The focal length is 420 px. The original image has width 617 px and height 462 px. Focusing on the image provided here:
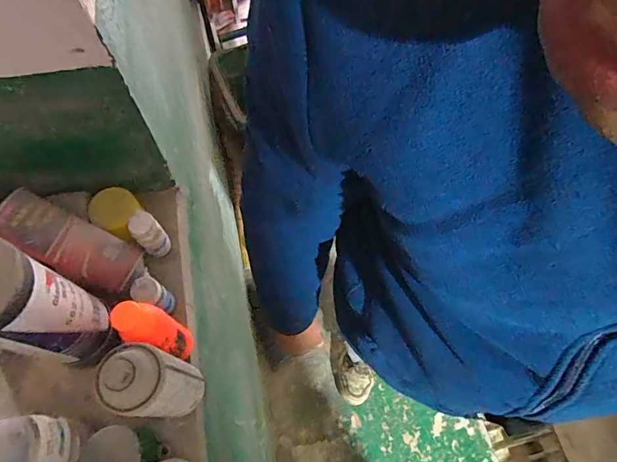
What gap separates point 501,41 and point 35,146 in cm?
49.9

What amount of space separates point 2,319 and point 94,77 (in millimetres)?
242

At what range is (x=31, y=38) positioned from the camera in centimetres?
36.9

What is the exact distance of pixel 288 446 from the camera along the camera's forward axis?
1.398 m

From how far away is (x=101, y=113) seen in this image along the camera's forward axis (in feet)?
1.499

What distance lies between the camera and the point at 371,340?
19.65 inches

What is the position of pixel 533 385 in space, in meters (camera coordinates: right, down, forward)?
(0.175, 0.120, 0.324)

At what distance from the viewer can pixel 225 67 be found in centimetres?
147.3

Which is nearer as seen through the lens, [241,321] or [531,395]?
[531,395]

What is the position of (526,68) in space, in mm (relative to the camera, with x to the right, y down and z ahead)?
(90, -67, 172)

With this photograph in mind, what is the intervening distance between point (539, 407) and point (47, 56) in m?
0.536

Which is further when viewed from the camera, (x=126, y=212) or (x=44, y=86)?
(x=126, y=212)

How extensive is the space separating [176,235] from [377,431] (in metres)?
1.158

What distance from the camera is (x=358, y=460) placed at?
55.66 inches

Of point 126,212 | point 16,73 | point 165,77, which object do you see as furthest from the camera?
point 165,77

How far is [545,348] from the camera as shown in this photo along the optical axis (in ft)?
0.934

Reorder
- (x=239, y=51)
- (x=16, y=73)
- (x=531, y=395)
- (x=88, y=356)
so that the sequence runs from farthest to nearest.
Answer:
1. (x=239, y=51)
2. (x=88, y=356)
3. (x=16, y=73)
4. (x=531, y=395)

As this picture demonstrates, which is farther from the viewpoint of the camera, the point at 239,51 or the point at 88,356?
the point at 239,51

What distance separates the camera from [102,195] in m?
0.562

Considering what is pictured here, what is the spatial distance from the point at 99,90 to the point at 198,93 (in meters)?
1.076

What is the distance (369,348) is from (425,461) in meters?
1.155

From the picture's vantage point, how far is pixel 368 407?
57.39 inches

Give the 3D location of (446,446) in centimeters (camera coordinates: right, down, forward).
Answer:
(47.4, 74.3, 143.4)
